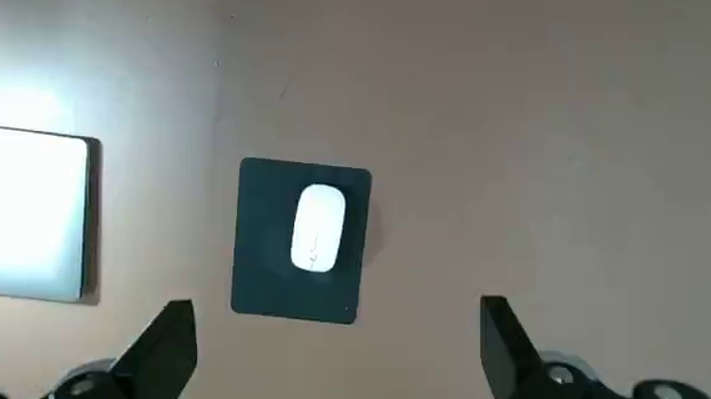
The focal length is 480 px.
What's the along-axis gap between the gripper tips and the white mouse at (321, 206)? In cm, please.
41

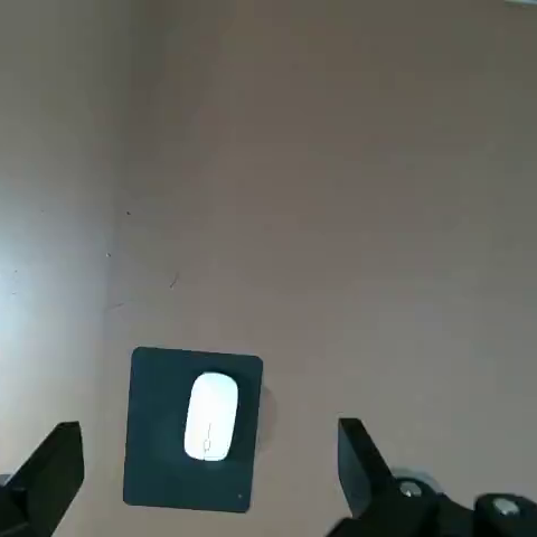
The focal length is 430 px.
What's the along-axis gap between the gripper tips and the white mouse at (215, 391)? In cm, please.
35

